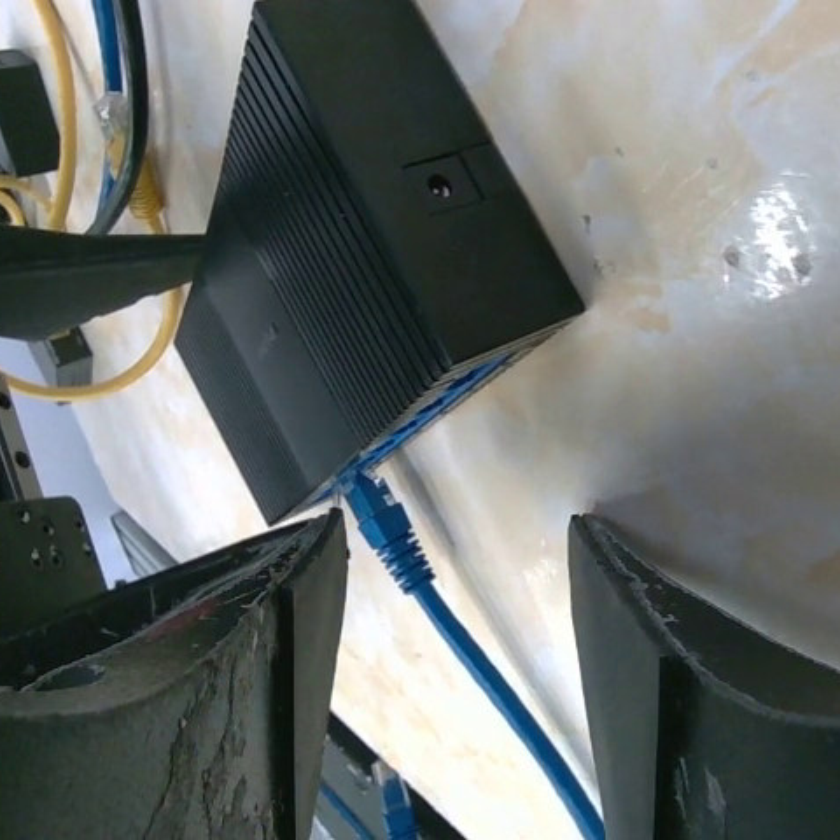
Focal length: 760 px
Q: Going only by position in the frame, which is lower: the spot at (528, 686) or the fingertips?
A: The spot at (528, 686).
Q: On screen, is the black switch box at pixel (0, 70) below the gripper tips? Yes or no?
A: No.
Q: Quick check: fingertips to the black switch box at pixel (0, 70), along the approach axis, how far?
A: 10.0 inches.
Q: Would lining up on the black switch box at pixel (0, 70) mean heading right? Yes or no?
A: No.
